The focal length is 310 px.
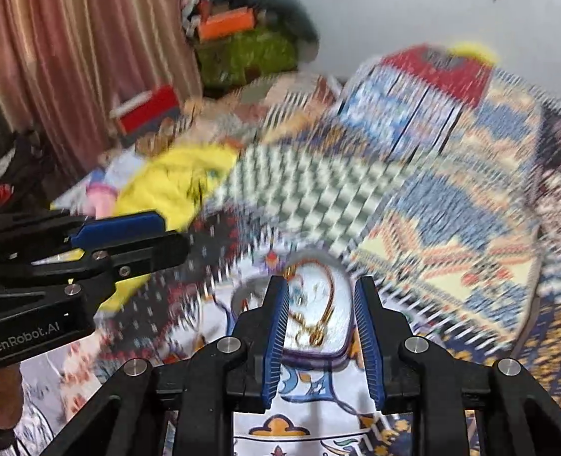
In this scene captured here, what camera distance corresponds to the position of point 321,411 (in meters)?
0.201

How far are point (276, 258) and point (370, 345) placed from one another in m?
0.220

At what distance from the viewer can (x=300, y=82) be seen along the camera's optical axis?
1.034 m

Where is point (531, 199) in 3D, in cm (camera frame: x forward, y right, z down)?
(38.5, 41.1, -4.1)

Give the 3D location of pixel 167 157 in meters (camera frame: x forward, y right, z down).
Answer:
(0.546, -0.215, -0.130)

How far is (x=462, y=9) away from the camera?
898 millimetres

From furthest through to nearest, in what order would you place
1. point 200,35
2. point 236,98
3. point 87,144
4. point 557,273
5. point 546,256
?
1. point 87,144
2. point 200,35
3. point 236,98
4. point 546,256
5. point 557,273

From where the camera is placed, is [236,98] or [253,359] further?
[236,98]

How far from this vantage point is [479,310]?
208 millimetres

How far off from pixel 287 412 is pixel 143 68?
6.195 ft

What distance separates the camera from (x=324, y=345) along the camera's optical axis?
21.4cm

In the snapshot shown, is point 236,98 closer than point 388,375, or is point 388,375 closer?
point 388,375

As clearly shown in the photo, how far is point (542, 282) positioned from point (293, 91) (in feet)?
3.265

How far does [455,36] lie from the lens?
100.9 centimetres

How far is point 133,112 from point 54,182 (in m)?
0.839

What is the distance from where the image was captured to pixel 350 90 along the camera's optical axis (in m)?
0.592

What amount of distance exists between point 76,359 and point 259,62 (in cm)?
155.8

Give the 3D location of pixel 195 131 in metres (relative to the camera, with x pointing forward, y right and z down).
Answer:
(0.884, -0.264, -0.287)

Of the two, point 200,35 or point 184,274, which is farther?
point 200,35

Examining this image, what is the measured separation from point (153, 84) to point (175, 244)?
6.036ft

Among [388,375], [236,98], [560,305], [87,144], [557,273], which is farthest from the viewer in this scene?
[87,144]

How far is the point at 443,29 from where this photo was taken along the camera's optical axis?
102.5 cm

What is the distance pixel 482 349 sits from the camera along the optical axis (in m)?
0.194
